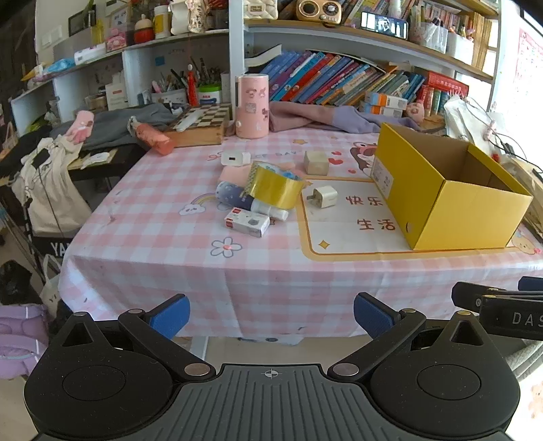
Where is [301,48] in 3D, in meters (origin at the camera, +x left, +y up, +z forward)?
(-0.102, 0.681, 0.745)

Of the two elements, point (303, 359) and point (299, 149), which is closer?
point (299, 149)

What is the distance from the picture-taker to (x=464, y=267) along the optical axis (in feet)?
0.951

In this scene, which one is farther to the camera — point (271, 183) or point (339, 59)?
point (339, 59)

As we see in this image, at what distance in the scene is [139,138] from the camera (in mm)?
523

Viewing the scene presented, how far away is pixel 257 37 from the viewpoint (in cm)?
74.1

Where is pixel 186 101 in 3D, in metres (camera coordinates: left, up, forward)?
(0.322, 0.491, 0.808)

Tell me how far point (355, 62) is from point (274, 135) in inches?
15.89

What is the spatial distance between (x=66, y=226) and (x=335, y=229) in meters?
0.739

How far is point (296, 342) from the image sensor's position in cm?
91.6

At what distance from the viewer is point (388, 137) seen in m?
0.373

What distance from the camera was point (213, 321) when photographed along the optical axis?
1.219ft

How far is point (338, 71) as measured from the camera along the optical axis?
2.213ft

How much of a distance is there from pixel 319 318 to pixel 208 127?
46.4 cm

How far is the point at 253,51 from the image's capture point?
0.780 meters

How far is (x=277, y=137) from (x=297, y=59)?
317 millimetres

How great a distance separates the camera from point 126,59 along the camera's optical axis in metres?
0.602

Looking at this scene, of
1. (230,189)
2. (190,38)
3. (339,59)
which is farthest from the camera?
(190,38)

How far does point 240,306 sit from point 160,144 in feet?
1.306

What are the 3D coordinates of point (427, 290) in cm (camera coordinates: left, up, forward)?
(-22.2, -8.1, 31.1)

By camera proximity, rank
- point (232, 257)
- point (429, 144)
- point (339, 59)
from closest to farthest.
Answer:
point (232, 257) → point (429, 144) → point (339, 59)

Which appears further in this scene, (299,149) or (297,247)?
(299,149)

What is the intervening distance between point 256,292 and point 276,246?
6.3 cm
